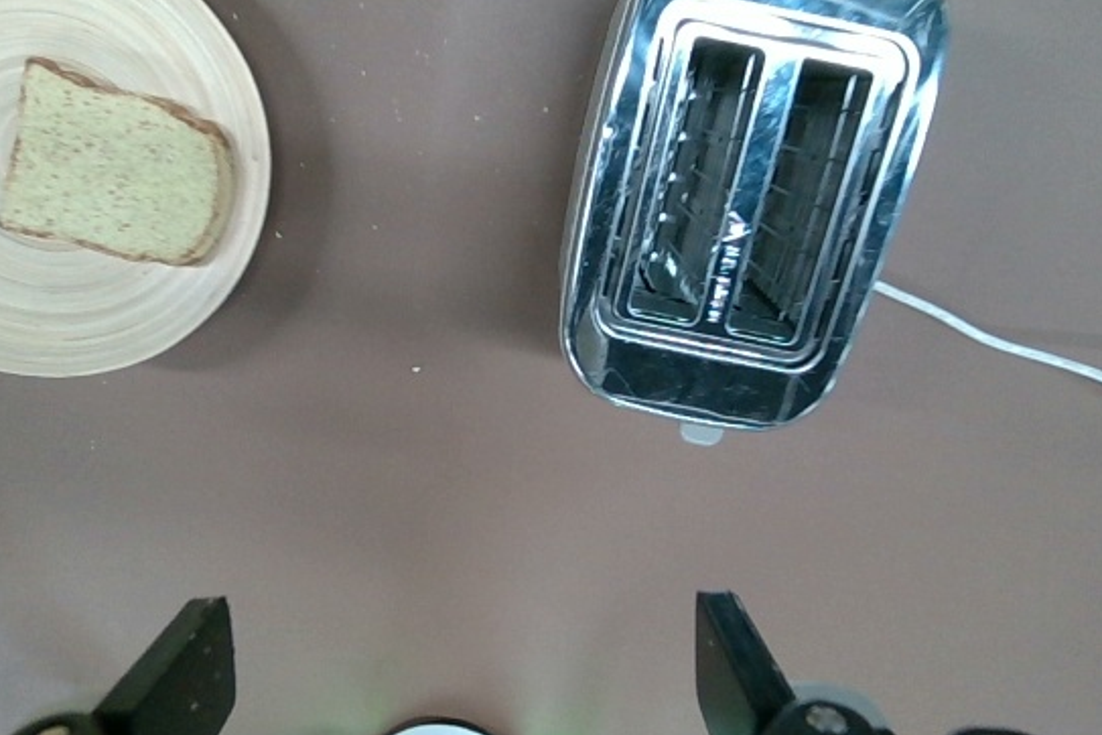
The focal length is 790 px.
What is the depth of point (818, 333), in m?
0.407
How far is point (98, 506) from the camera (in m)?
0.666
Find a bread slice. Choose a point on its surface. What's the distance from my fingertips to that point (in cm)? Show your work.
Where the fingertips would meet: at (464, 608), depth ≈ 16.4 cm
Bread slice: at (120, 175), depth ≈ 54.5 cm
Ahead = object depth - fingertip depth = 54.5 - 16.4 = 38.1 cm
Right of the fingertips ≈ -26.5 cm
Down from the fingertips ≈ -16.2 cm
Total distance = √(ahead² + right² + down²) = √(38.1² + (-26.5)² + (-16.2)²) = 49.2 cm
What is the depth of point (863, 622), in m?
0.655
